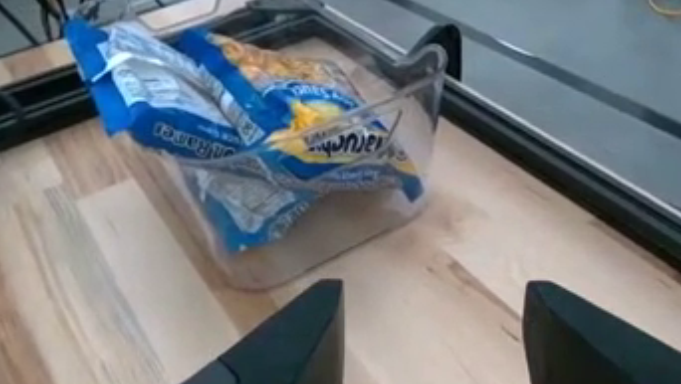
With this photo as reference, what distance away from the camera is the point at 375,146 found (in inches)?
14.23

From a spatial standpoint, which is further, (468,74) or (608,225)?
(468,74)

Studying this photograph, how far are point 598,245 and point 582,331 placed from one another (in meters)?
0.33

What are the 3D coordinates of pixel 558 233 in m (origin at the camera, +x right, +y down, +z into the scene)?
(0.137, 0.026, 0.400)

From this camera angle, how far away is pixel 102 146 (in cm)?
51.4

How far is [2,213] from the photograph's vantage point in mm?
458

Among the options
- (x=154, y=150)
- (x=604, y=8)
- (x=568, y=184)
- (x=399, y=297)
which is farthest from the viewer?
(x=604, y=8)

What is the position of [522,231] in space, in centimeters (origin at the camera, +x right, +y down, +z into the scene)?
(11.5, 2.5, 40.3)

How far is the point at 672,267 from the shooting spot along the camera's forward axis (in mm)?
369

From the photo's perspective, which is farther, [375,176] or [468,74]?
[468,74]

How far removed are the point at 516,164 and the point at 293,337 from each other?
401 mm

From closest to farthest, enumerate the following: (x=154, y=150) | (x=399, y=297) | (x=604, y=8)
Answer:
(x=154, y=150)
(x=399, y=297)
(x=604, y=8)

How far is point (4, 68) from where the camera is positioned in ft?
1.97

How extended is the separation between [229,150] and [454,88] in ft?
0.76

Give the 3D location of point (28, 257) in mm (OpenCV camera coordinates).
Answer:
(-197, 42, 421)

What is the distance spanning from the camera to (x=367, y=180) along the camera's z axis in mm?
378

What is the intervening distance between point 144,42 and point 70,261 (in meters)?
0.15

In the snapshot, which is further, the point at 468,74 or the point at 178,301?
the point at 468,74

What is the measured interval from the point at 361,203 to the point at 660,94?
1944 mm

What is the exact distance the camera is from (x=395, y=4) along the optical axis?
274.8 centimetres

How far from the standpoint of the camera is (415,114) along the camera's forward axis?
0.37 m

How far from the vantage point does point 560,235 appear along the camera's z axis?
1.307ft

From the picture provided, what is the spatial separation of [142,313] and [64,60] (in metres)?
0.33
